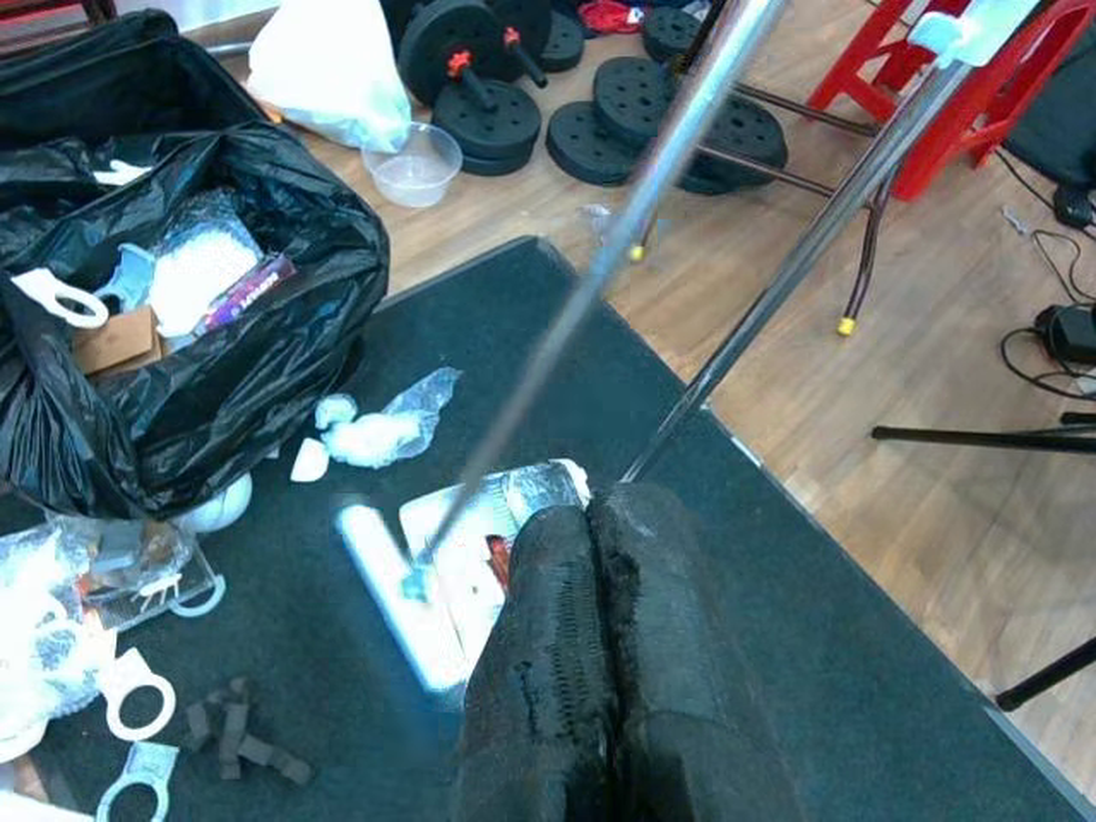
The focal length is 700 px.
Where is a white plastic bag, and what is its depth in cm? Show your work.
Position in the image: (321, 55)
Edges: (250, 76), (398, 76)
Size in the image = 398 - 250 = 148 px
Physical size ≈ 23.2 cm
Depth = focal length × physical size / size in the image = 700 × 23.2 / 148 = 109.7 cm
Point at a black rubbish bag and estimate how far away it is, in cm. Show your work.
Position in the image: (149, 440)
Edges: (84, 206), (268, 452)
Size in the image = √((268 - 84)² + (452 - 206)²) = 307 px
Physical size ≈ 34.1 cm
Depth = focal length × physical size / size in the image = 700 × 34.1 / 307 = 77.8 cm
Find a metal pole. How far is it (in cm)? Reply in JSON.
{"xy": [927, 101], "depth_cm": 38.2}
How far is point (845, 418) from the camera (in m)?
1.169
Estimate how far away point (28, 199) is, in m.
0.774
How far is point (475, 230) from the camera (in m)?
1.174
